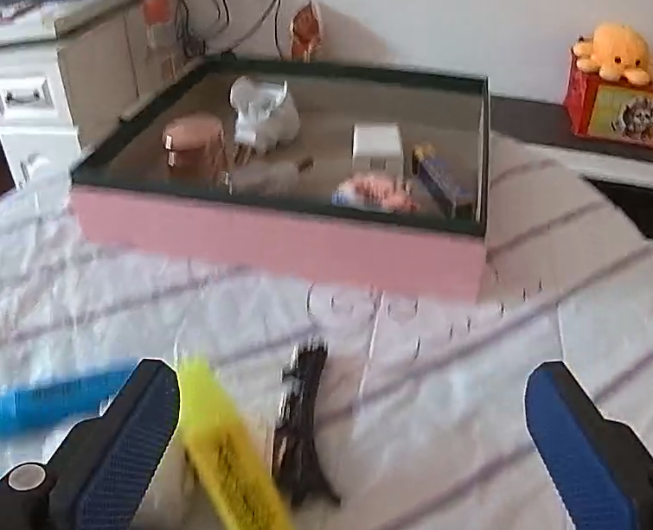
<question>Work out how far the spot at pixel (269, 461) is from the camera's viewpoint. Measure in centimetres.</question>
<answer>That's 23.7 centimetres.</answer>
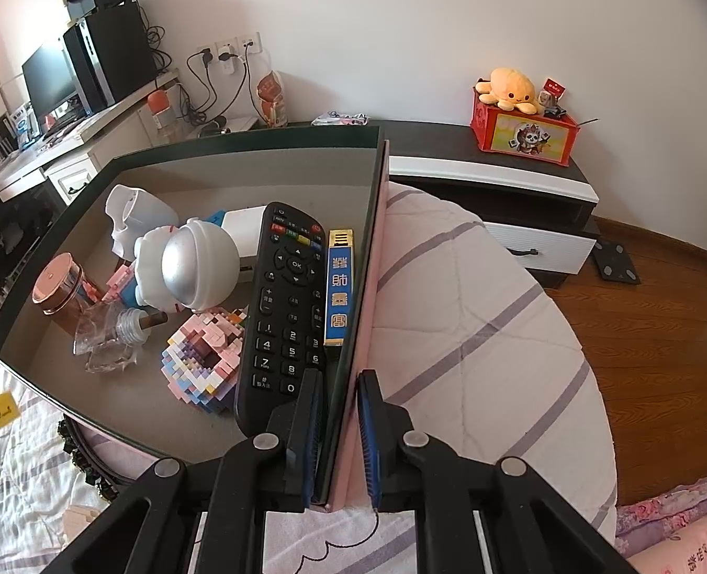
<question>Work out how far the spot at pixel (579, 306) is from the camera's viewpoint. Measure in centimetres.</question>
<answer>That's 99.3 centimetres.</answer>
